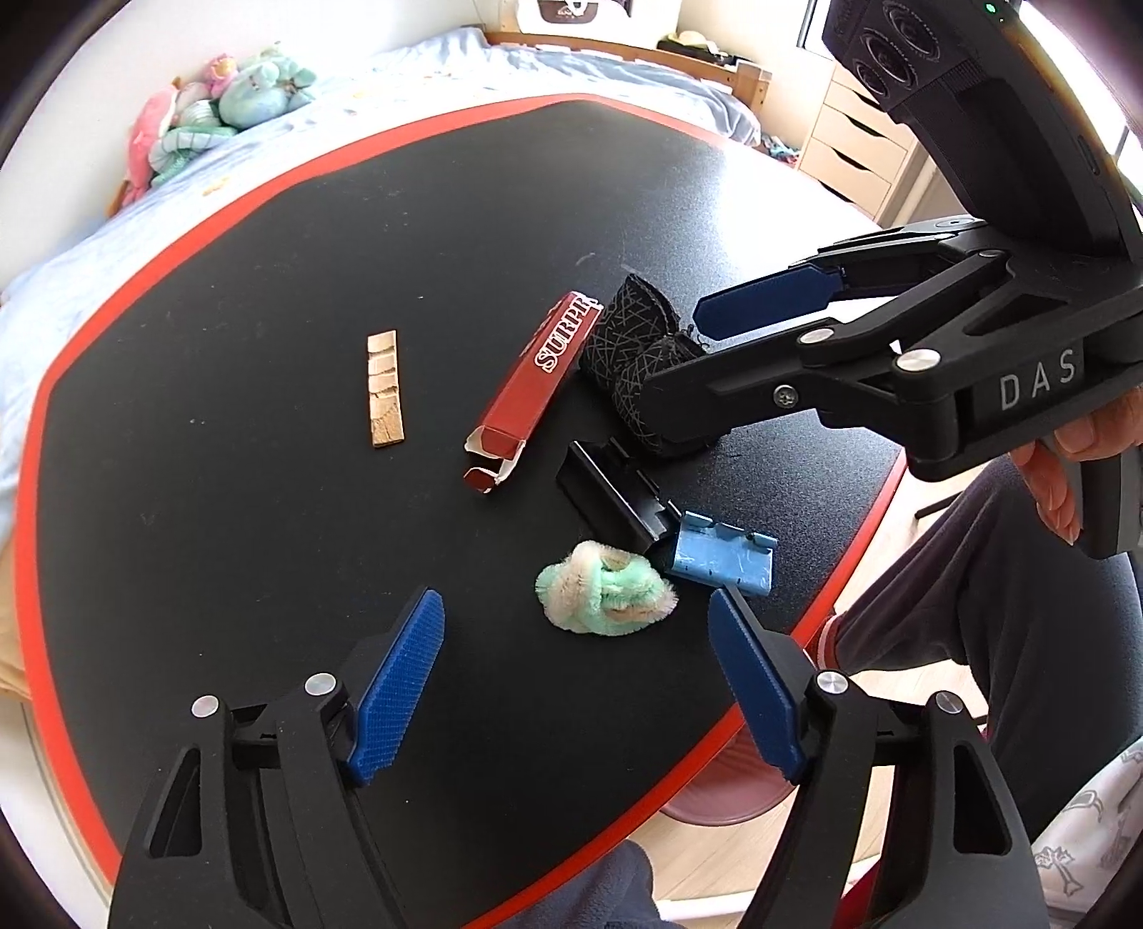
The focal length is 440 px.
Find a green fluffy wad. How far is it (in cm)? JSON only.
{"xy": [608, 597], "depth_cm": 11.5}
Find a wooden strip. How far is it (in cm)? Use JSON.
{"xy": [384, 390], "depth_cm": 15.6}
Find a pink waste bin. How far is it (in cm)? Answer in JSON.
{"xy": [722, 794], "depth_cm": 36.7}
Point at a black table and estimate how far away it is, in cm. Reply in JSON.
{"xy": [215, 429], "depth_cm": 14.6}
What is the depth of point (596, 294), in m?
0.19
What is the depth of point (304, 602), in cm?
12.1
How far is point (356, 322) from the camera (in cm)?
17.6
